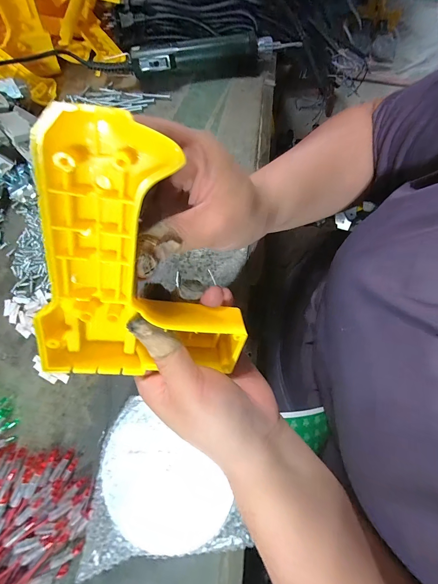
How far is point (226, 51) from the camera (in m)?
0.374
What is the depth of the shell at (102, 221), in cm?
14.2
